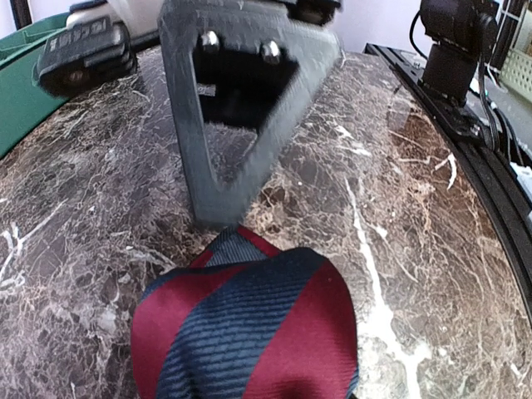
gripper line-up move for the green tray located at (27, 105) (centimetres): 23 to the left, then 9 up
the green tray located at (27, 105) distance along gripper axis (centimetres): 16
